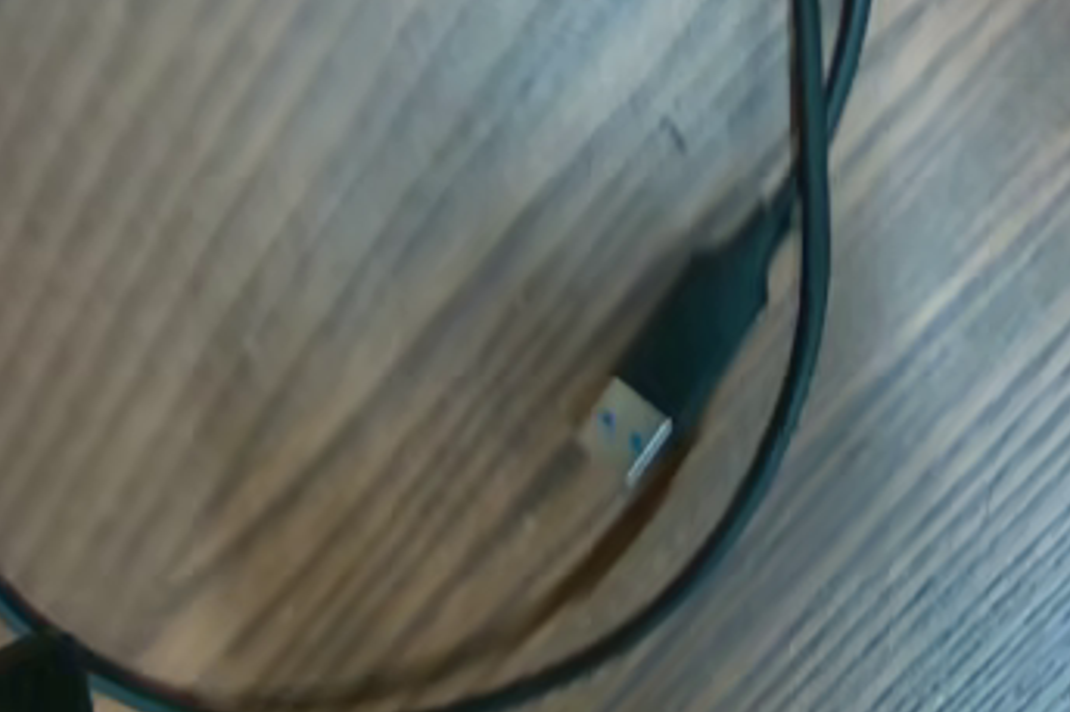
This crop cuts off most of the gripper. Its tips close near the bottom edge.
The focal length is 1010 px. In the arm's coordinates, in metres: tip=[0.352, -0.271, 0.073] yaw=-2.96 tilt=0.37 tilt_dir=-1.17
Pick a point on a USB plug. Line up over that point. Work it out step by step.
USB plug: at (685, 349)
Spot straight below the gripper: (626, 497)
Error right in the picture ≈ 0.010 m
Error up in the picture ≈ 0.026 m
Picture right, in the arm's axes = (cos(yaw), sin(yaw)) = (cos(-2.96), sin(-2.96)) = (-0.984, -0.181)
Picture up, in the arm's axes = (-sin(yaw), cos(yaw)) = (0.181, -0.984)
Move = error right × picture right + error up × picture up = 0.010 × (-0.984, -0.181) + 0.026 × (0.181, -0.984) = (-0.005, -0.027) m
Target = tip + move = (0.352, -0.271) + (-0.005, -0.027) = (0.347, -0.298) m
Distance to move = √((-0.005)² + (-0.027)²) = 0.027 m
Lined up before moving (within 0.02 m)? 0.027 ≥ 0.02, so no
